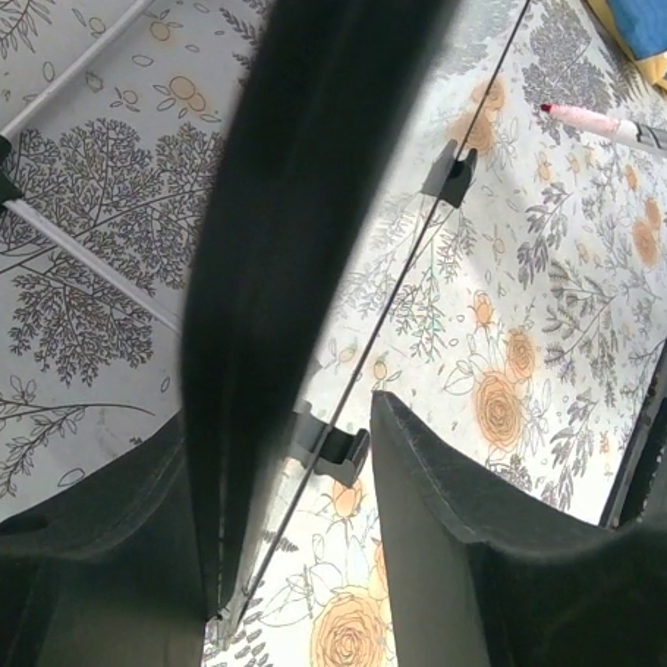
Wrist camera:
Prompt: How much more forward travel do the fingers need to be level with the marker at pixel (629, 132)? A rough figure will do.
Response: 6 inches

